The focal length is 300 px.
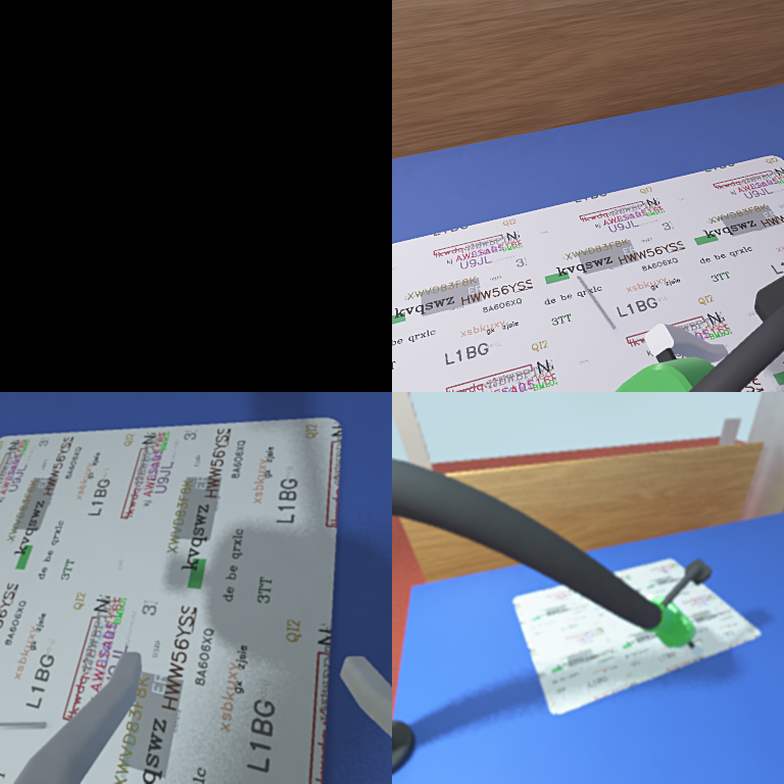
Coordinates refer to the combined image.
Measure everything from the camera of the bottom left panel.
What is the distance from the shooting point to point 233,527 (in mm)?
231

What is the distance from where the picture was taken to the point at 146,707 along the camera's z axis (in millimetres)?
200

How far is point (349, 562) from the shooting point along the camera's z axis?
20.6 centimetres

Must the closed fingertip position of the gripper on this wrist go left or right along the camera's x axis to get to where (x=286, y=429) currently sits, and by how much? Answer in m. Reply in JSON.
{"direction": "right", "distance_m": 0.054}

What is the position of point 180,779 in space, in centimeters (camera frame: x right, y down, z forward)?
(-0.9, 11.7, 18.2)

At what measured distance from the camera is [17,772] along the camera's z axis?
0.669ft

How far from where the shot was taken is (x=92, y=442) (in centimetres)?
29.7

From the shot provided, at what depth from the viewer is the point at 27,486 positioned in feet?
0.974

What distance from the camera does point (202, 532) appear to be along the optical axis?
235 millimetres

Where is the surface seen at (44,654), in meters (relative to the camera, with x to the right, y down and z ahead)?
(-0.119, 0.052, 0.230)

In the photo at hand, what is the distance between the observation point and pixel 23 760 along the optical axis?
20.6cm

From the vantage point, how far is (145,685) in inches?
8.08

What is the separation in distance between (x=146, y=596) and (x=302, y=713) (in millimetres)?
131

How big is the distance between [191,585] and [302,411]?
17.7 centimetres

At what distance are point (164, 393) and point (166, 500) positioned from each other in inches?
5.16

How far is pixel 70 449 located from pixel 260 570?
0.765 ft

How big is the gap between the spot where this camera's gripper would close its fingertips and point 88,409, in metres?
0.323

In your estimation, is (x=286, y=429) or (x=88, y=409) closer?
(x=286, y=429)

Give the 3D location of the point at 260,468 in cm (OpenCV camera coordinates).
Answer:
(5.2, -9.7, 24.4)

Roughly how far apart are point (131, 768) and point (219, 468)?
0.766 feet

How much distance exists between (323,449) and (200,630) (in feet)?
0.556
